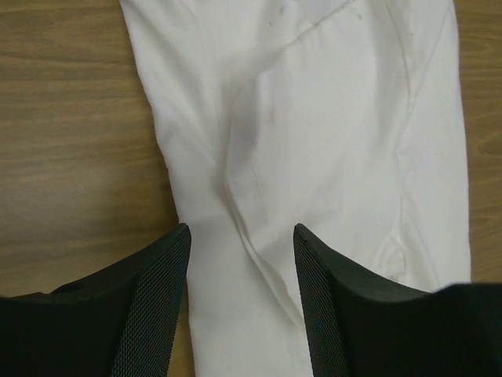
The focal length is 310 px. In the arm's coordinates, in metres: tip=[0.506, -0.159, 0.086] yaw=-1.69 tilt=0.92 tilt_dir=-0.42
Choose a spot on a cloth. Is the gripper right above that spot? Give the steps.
Cloth: pixel (241, 235)
Where the gripper would land: (210, 219)
Error right in the picture ≈ 0.022 m
Error up in the picture ≈ -0.012 m
Picture right, in the arm's axes = (cos(yaw), sin(yaw)) = (cos(-1.69), sin(-1.69)) = (-0.119, -0.993)
Picture up, in the arm's axes = (-sin(yaw), cos(yaw)) = (0.993, -0.119)
Move = error right × picture right + error up × picture up = 0.022 × (-0.119, -0.993) + (-0.012) × (0.993, -0.119) = (-0.015, -0.020) m
New position = tip + move = (0.506, -0.159) + (-0.015, -0.020) = (0.491, -0.179) m
Length of the move = √((-0.015)² + (-0.020)²) = 0.025 m
Lined up (within 0.02 m)? 0.025 ≥ 0.02, so no
